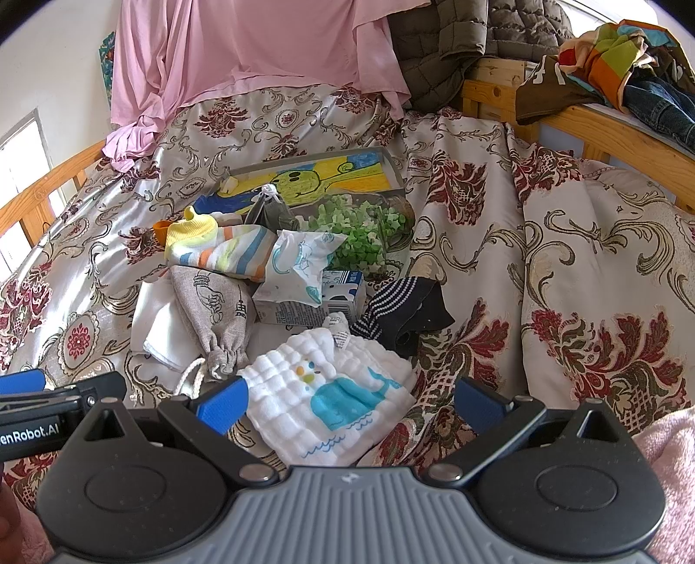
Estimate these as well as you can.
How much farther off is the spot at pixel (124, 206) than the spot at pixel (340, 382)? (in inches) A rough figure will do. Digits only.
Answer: 10
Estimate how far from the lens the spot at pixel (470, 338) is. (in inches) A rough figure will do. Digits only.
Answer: 9
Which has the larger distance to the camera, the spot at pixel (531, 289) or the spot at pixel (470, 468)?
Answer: spot at pixel (531, 289)
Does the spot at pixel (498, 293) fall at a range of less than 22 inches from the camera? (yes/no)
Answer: yes
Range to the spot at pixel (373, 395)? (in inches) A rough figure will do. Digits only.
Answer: 9
